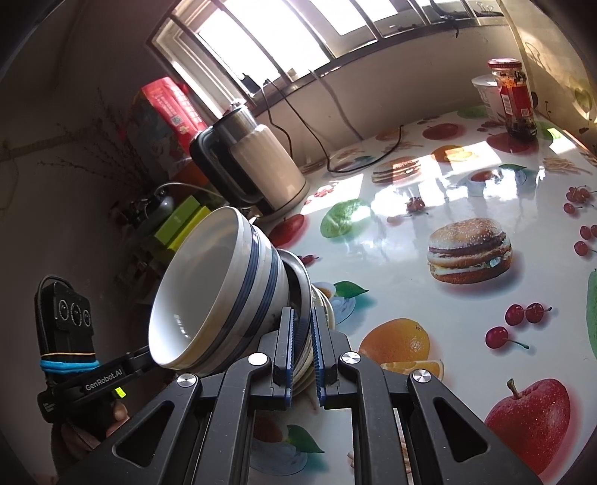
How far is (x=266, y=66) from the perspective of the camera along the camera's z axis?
0.49m

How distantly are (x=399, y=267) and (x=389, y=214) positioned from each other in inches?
3.63

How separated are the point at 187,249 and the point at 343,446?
0.20m

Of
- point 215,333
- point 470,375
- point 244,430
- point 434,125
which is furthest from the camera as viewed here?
point 434,125

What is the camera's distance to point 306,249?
34.3cm

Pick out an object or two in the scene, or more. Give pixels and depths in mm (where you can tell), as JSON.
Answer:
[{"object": "red-lidded jar", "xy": [515, 101]}, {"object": "white cup", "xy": [485, 93]}, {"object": "bowls", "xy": [209, 295], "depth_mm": 160}]

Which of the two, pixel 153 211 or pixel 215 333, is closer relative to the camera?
pixel 215 333

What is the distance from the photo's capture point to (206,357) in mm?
96

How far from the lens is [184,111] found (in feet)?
1.77

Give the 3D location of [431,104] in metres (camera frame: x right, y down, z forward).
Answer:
(0.332, -0.369, 0.406)

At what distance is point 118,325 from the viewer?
779 mm

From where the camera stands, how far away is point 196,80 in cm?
59.1

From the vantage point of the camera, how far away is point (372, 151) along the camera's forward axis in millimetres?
447

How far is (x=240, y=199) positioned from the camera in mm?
389

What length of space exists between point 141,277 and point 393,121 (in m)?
1.07

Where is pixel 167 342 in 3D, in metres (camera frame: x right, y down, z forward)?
(-0.091, 0.062, 0.132)

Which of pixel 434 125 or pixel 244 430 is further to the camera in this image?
pixel 434 125

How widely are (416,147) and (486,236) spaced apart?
0.26 m
